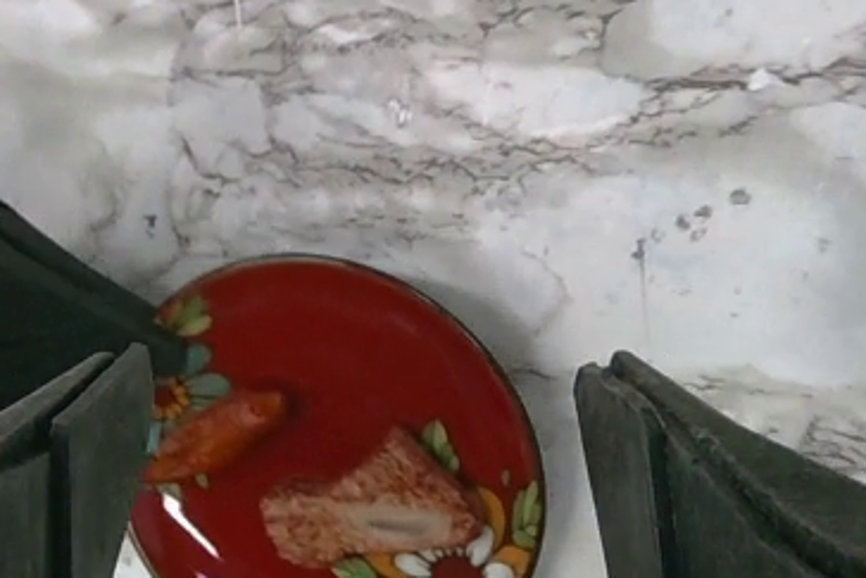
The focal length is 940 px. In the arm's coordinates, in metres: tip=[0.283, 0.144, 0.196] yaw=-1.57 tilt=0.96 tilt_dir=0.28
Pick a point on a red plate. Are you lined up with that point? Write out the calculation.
Red plate: pixel (367, 360)
Going straight down, the gripper lands at: (585, 324)
Gap right in the image ≈ -0.070 m
Gap up in the image ≈ -0.011 m
Image right, in the arm's axes = (cos(yaw), sin(yaw)) = (cos(-1.57), sin(-1.57)) = (0.001, -1.000)
Image up, in the arm's axes = (-sin(yaw), cos(yaw)) = (1.000, 0.001)
Move = gap right * image right + gap up * image up = -0.070 * (0.001, -1.000) + (-0.011) * (1.000, 0.001) = (-0.011, 0.070) m
Goal = tip + move = (0.283, 0.144) + (-0.011, 0.070) = (0.272, 0.214) m
Distance to move = sqrt((-0.011)^2 + 0.070^2) = 0.071 m
Lined up (within 0.02 m)? 0.071 >= 0.02, so no
